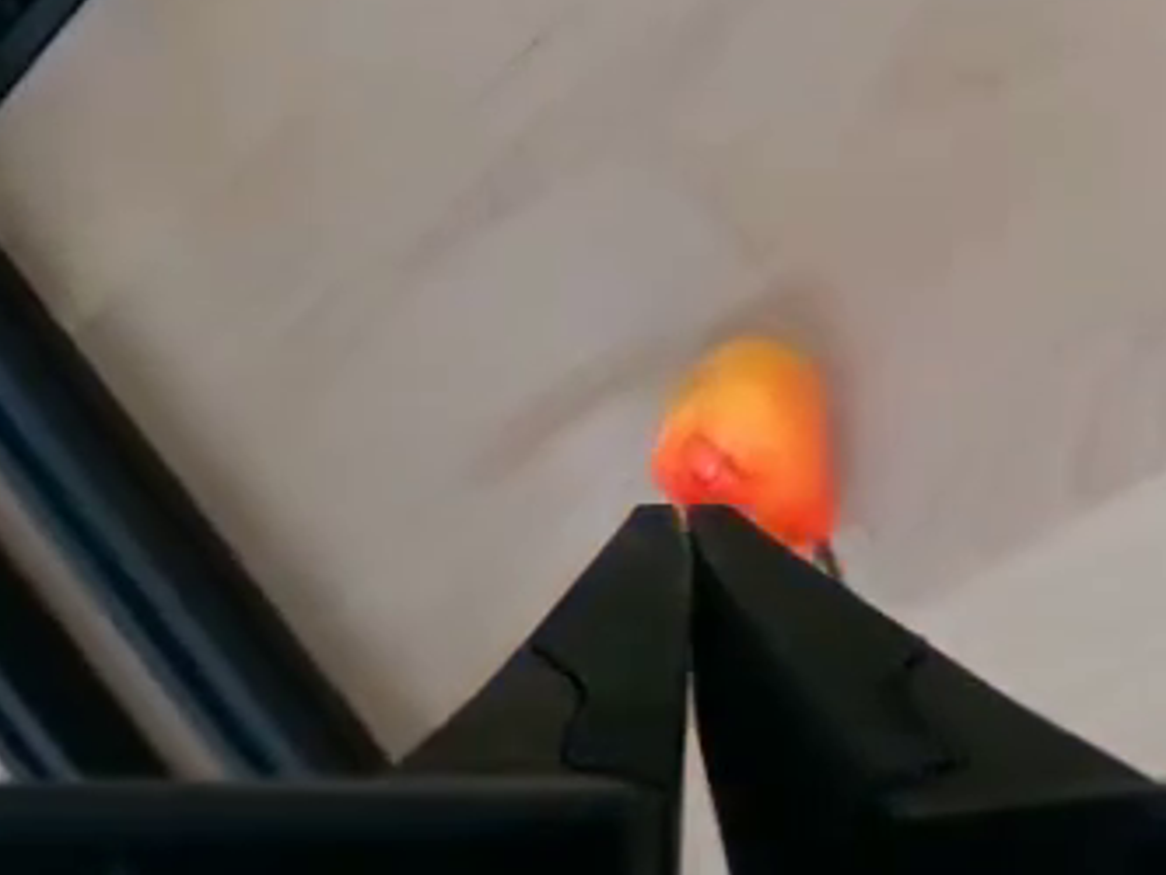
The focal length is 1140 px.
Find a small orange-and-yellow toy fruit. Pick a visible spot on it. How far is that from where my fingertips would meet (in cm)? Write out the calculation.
Where the fingertips would meet: at (673, 551), depth: about 10.9 cm
Small orange-and-yellow toy fruit: at (744, 449), depth: about 17.9 cm
Ahead = object depth - fingertip depth = 17.9 - 10.9 = 7.0 cm
Right of the fingertips: about 1.8 cm
Down from the fingertips: about -0.4 cm
Distance = sqrt(ahead^2 + right^2 + down^2) = sqrt(7.0^2 + 1.8^2 + (-0.4)^2) = 7.2 cm
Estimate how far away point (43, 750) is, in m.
0.249
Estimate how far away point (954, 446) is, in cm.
19.0
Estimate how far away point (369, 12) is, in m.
0.206
